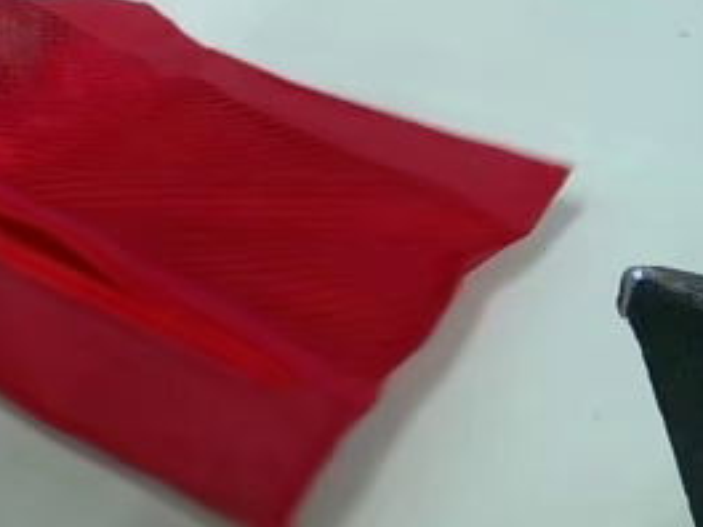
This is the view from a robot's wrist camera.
How far back from point 38,504 is point 613,235 along the optical axis (mm)? 106
Can you tell how far point 219,491 is from the camera (mm)? 247
I want to know how far point 443,445 is from the camera. (in mm) 271
Need to know if point 536,214 is further from the camera than point 57,1. no
Tell me the distance from the viewpoint to point 366,190. (in mm) 336
How far apart, point to point, are point 366,190 and point 38,504 (mm)? 147
